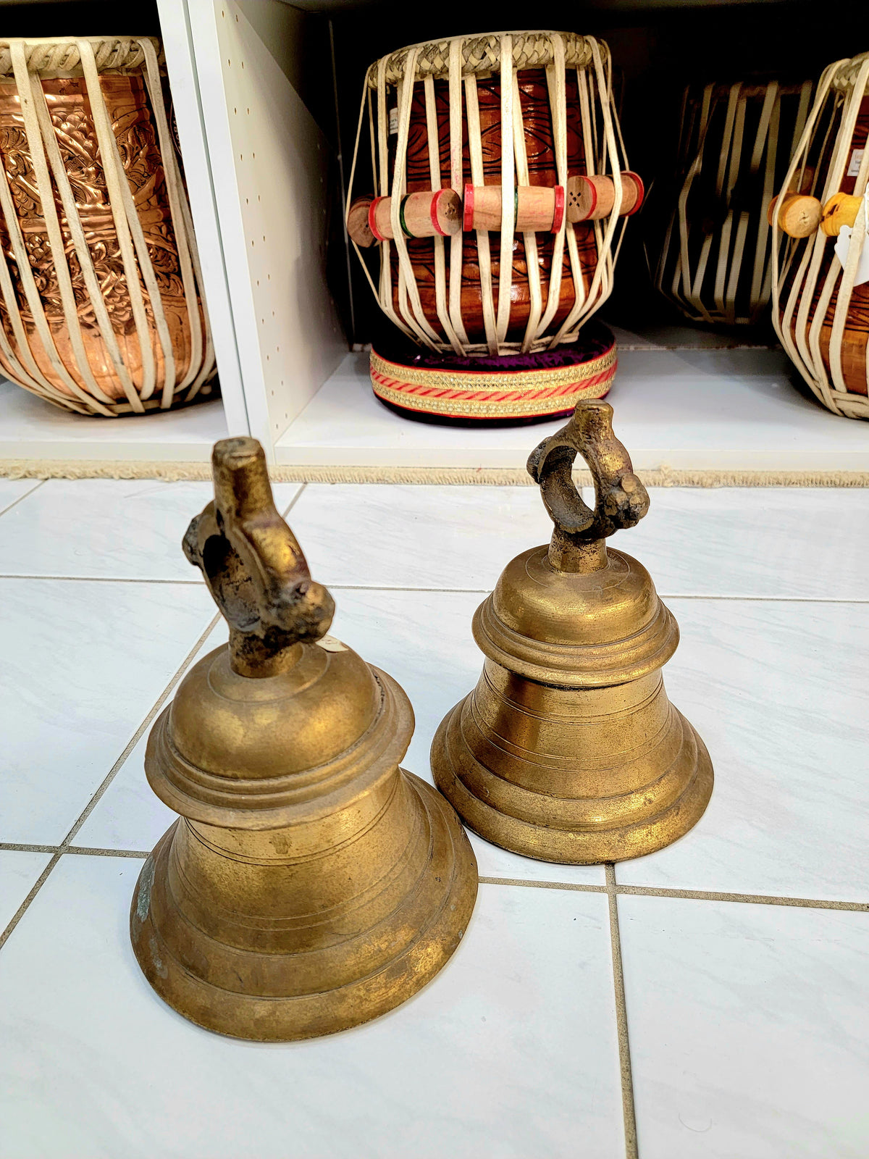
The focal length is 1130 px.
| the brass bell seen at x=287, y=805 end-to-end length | 27.0 centimeters |
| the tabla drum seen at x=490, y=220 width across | 23.3 centimeters |
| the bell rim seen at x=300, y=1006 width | 15.1 centimeters |
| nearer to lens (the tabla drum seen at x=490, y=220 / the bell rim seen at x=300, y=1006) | The bell rim |
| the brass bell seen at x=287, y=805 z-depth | 47.6 centimeters |
